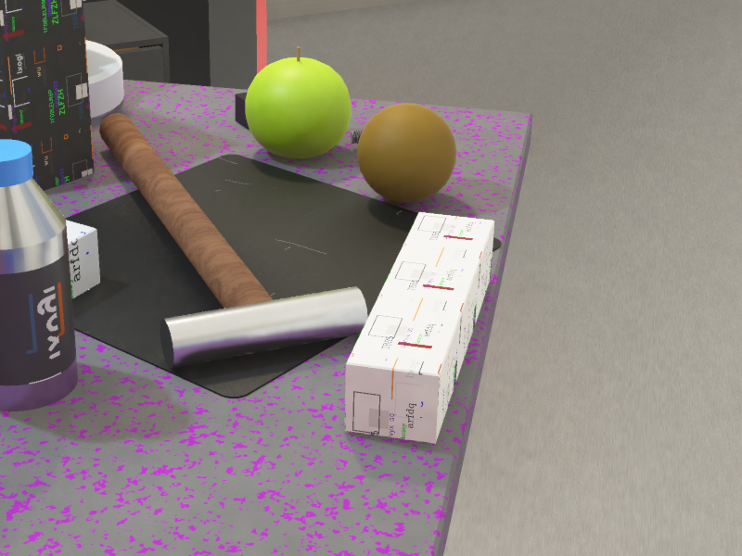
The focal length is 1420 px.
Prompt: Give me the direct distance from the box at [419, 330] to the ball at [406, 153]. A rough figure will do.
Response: 23cm

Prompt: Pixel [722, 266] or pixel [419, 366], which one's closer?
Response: pixel [419, 366]

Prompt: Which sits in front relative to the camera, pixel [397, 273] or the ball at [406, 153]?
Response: pixel [397, 273]

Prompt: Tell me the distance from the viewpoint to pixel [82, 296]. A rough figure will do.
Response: 83cm

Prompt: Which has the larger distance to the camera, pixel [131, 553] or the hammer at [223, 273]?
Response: the hammer at [223, 273]

